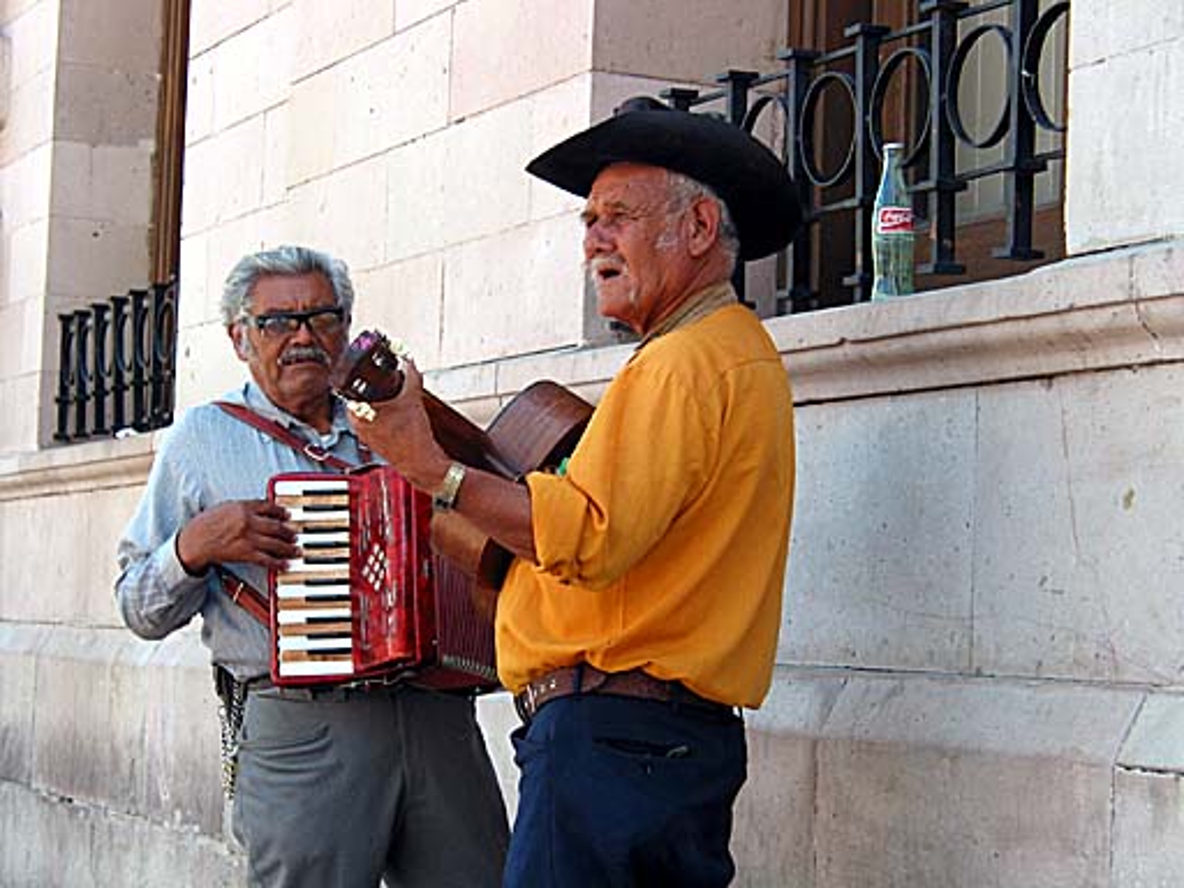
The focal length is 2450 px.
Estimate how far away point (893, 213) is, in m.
5.695
